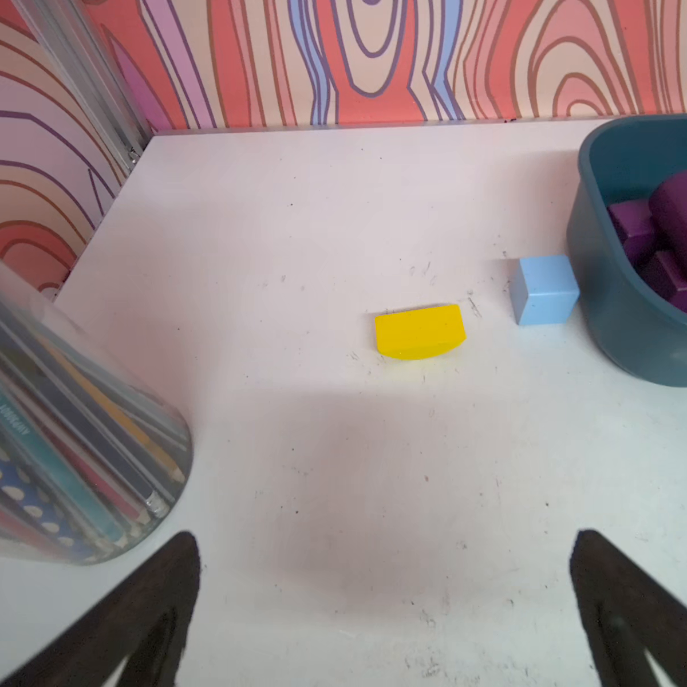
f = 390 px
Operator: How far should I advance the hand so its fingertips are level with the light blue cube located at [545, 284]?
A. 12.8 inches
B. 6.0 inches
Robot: B
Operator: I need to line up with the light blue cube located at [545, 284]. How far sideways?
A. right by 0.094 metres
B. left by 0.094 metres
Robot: A
